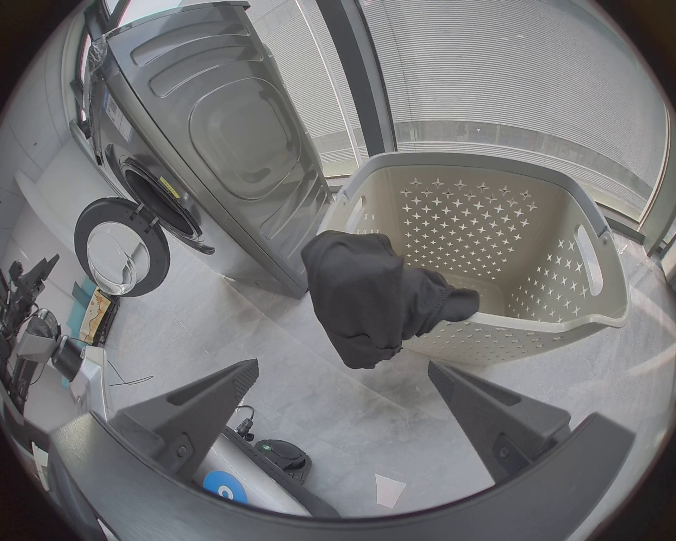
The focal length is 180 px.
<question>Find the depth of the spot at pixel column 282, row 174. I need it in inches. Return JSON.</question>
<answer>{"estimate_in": 17}</answer>
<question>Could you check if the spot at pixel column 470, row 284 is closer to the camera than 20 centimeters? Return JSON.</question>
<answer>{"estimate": false}</answer>
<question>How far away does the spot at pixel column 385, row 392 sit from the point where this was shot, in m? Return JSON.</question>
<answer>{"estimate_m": 0.38}</answer>
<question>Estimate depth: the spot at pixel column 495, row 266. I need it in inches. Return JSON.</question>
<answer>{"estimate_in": 14}</answer>
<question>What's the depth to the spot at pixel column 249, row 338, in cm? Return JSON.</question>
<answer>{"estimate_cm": 59}</answer>
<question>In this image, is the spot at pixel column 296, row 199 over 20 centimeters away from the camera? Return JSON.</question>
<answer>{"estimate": true}</answer>
